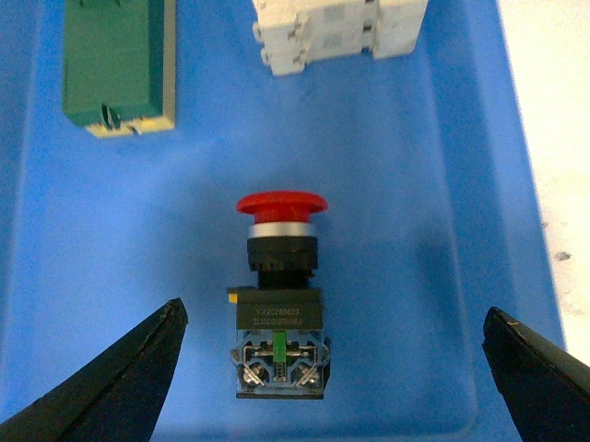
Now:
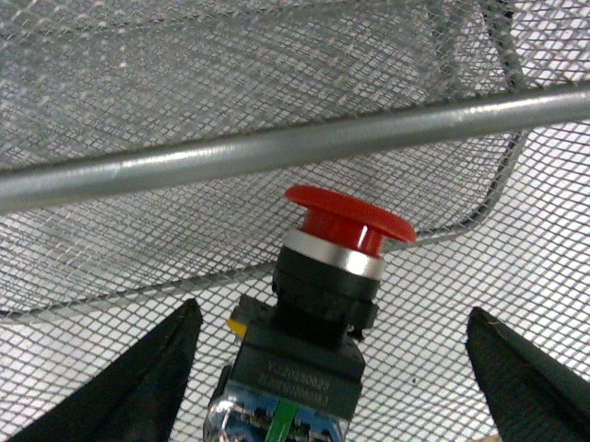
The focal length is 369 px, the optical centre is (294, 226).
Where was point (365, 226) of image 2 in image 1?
moved
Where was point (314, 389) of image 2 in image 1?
moved
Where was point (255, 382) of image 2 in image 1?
moved
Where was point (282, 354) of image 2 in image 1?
moved
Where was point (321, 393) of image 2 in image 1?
moved
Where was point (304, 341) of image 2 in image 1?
moved
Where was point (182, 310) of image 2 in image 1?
on the gripper
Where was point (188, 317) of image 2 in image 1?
on the gripper
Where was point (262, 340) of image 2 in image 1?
moved
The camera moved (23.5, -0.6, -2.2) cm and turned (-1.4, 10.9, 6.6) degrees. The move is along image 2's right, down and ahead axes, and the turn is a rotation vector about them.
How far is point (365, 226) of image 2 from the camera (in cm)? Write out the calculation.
Same point in image 1: it moved, so can't triangulate
Depth by eye ≈ 9.2 cm
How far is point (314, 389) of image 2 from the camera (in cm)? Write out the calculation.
Same point in image 1: it moved, so can't triangulate
Depth by eye ≈ 8.9 cm
